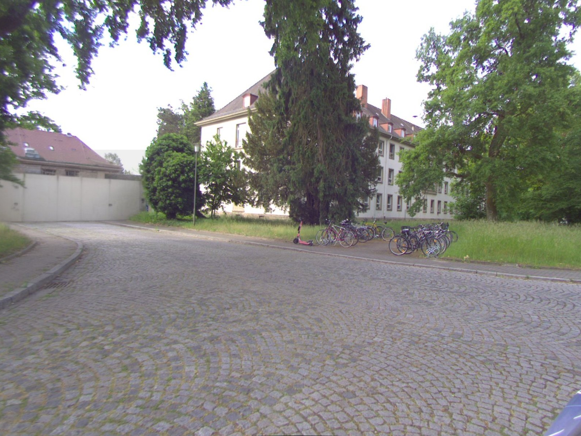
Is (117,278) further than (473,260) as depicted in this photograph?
No

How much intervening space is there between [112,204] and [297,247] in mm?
51933

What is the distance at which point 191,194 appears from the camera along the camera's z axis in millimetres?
27154

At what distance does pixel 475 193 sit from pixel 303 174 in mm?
21862

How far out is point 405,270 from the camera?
31.0 feet

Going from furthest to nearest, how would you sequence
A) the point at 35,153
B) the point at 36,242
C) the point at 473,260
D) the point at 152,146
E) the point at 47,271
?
the point at 35,153 → the point at 152,146 → the point at 36,242 → the point at 473,260 → the point at 47,271

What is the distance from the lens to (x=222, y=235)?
63.6 feet

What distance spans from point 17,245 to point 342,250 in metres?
10.6

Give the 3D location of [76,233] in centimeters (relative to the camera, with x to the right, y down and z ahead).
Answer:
(-1093, 74, 1871)

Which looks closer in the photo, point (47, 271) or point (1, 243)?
point (47, 271)

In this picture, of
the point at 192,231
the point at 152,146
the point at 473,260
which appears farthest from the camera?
the point at 152,146

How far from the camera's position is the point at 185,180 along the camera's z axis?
26.2 metres

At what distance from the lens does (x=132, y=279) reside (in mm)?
7659

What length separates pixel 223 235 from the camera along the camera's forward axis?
20.1 metres

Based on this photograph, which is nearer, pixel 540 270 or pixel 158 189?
pixel 540 270

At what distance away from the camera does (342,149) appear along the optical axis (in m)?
23.3

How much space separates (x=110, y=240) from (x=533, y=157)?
2919 centimetres

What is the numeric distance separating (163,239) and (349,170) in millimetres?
12203

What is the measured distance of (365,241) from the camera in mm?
17882

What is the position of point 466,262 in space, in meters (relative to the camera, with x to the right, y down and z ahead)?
(5.63, 1.38, 11.41)

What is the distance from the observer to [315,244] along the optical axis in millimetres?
16062

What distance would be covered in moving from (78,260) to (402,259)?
9759 mm

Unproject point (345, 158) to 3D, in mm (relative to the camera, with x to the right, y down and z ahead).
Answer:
(3480, -3604, 22749)
